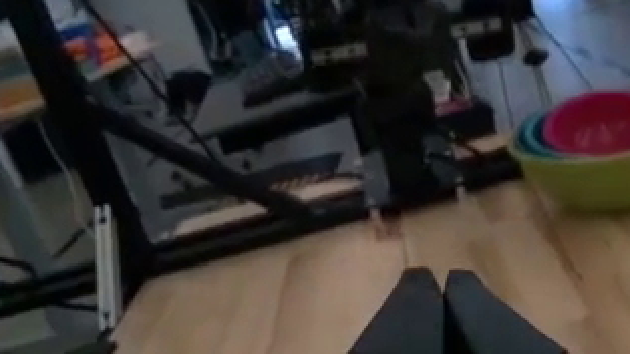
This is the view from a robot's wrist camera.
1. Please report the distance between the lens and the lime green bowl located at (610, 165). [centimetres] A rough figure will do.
The camera is 58 centimetres from the lime green bowl located at (610, 165).
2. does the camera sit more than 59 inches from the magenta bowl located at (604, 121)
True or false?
false
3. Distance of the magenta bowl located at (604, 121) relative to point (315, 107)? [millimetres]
roughly 659 millimetres
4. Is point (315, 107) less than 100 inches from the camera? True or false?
true
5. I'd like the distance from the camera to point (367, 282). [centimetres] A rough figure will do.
It's roughly 65 centimetres from the lens.
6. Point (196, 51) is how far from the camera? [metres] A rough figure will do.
That's 4.82 metres.
